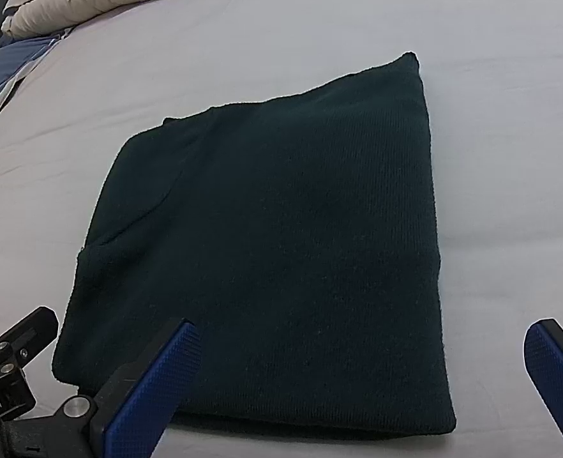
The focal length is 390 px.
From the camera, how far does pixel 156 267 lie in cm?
27.6

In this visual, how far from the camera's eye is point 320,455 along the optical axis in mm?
195

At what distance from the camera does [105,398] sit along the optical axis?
0.084m

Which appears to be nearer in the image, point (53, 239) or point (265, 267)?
point (265, 267)

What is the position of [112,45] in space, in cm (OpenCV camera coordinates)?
(-35.4, -35.1, 67.6)

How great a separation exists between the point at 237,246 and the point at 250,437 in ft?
0.404

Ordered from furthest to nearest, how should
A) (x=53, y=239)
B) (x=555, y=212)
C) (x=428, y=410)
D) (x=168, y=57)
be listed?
(x=168, y=57) > (x=53, y=239) > (x=555, y=212) > (x=428, y=410)

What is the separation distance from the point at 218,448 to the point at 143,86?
0.466m

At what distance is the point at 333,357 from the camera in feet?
0.674

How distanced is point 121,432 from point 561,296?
9.43 inches

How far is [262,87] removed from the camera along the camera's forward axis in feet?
1.362

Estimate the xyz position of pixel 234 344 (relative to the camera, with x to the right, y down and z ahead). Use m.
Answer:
(-0.029, 0.068, 0.227)

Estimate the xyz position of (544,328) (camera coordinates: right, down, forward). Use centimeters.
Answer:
(7.4, 3.0, 9.3)

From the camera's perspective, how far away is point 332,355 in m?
0.207

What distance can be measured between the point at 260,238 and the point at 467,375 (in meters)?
0.154

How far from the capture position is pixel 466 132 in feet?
0.958

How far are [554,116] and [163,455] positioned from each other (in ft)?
1.330

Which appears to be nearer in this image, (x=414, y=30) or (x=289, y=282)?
(x=289, y=282)

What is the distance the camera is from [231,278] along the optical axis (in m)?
0.253

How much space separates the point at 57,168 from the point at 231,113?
10.90 inches

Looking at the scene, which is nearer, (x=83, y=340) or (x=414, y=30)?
(x=83, y=340)

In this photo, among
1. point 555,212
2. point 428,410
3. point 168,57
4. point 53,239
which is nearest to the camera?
point 428,410

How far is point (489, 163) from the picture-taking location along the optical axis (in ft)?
0.880
